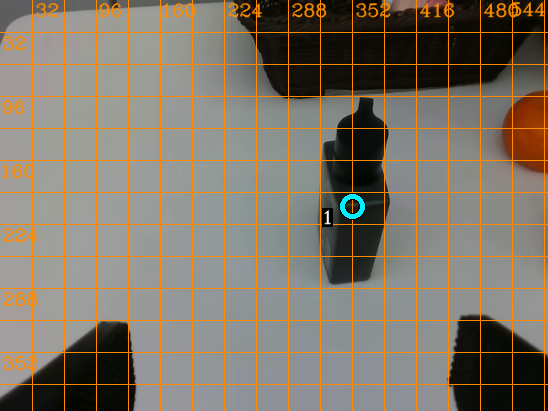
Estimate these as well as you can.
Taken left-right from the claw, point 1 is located 52 mm to the right.
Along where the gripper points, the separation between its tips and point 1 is 170 mm.
